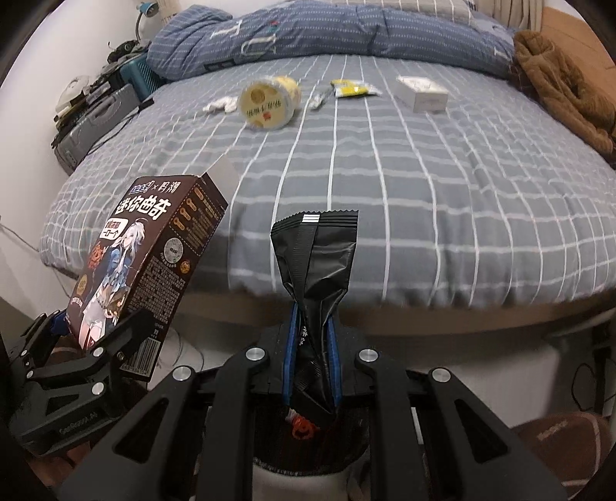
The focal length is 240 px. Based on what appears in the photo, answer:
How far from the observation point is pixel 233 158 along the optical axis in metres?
0.277

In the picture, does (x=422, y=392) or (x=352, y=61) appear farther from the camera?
(x=352, y=61)

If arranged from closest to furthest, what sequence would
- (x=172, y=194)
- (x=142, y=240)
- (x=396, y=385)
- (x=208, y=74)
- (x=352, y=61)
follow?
1. (x=396, y=385)
2. (x=142, y=240)
3. (x=172, y=194)
4. (x=352, y=61)
5. (x=208, y=74)

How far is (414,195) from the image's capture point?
0.661ft

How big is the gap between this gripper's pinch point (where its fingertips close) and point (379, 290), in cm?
8.9

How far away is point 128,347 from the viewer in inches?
3.68

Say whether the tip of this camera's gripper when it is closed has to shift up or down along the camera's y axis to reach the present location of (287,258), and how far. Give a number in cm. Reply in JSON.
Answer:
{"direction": "up", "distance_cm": 3.3}

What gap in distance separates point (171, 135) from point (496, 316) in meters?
0.664

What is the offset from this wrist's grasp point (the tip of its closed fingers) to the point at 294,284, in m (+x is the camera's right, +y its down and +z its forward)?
(-0.010, -0.021, -0.016)

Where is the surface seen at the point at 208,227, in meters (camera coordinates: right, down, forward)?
(-0.080, -0.018, 0.168)

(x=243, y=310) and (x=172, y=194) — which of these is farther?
(x=243, y=310)

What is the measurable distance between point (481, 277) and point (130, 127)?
920mm

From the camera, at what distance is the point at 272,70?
58.3 cm

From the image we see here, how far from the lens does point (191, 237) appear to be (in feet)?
0.501

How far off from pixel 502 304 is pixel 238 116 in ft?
1.559

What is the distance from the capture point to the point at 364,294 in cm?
20.2

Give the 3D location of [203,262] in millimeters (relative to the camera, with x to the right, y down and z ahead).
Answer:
(-110, 11, 219)

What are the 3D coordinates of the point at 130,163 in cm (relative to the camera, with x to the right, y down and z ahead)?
(-35.4, -16.9, 33.5)

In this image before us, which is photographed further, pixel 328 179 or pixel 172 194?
pixel 328 179

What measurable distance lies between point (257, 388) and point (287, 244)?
0.250 feet

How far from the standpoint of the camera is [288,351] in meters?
0.079

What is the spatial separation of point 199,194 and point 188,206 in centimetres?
1.4

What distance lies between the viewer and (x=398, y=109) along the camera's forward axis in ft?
1.040

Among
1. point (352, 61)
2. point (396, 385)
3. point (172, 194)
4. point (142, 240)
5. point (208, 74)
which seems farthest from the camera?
point (208, 74)

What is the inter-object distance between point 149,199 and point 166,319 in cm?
9.1

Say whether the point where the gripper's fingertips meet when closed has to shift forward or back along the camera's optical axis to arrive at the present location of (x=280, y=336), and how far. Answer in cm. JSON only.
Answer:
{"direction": "back", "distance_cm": 4.1}

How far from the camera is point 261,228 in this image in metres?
0.212
